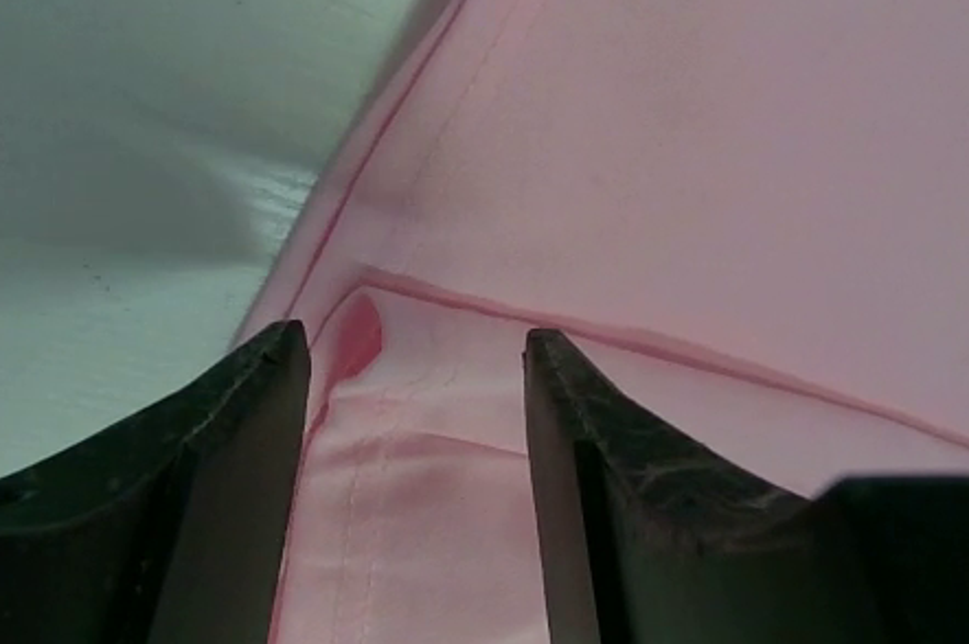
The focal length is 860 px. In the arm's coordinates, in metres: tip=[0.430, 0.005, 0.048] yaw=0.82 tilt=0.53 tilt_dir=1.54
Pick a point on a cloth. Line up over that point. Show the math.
Cloth: pixel (779, 104)
Spot straight below the gripper: (361, 267)
Gap right in the picture ~ 0.097 m
Gap up in the picture ~ 0.021 m
Picture right, in the arm's axes = (cos(yaw), sin(yaw)) = (cos(0.82), sin(0.82)) = (0.682, 0.731)
Picture up, in the arm's axes = (-sin(yaw), cos(yaw)) = (-0.731, 0.682)
Move = gap right * picture right + gap up * picture up = 0.097 * (0.682, 0.731) + 0.021 * (-0.731, 0.682) = (0.051, 0.085) m
Goal = tip + move = (0.430, 0.005) + (0.051, 0.085) = (0.481, 0.090) m
Distance to move = sqrt(0.051**2 + 0.085**2) = 0.099 m
Lined up before the move (within 0.02 m)? 0.099 >= 0.02, so no
